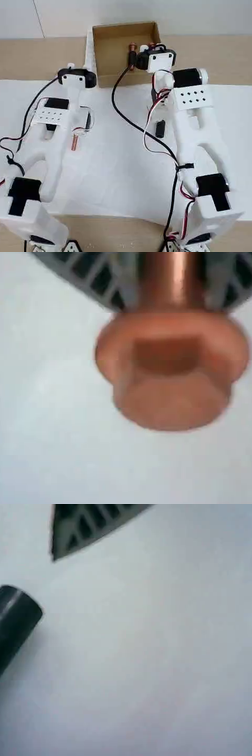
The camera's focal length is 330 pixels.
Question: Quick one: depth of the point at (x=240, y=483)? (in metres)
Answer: approximately 0.169 m

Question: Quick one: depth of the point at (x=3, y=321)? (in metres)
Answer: approximately 0.145 m

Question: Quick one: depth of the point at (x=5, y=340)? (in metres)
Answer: approximately 0.147 m

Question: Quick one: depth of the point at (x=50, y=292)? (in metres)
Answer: approximately 0.144 m

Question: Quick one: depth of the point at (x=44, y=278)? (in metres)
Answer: approximately 0.143 m

